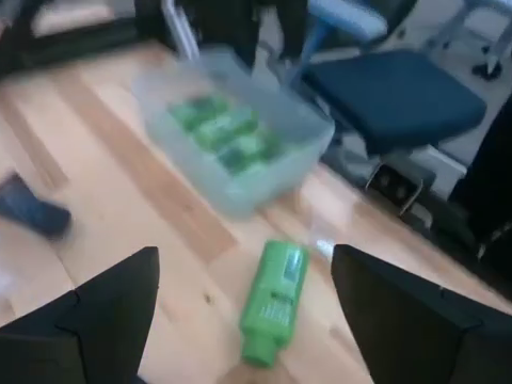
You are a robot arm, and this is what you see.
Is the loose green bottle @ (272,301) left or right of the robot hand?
Right
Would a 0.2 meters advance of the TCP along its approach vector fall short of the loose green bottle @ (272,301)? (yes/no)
No
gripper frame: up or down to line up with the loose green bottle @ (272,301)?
Down
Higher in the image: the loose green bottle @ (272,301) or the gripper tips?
The gripper tips
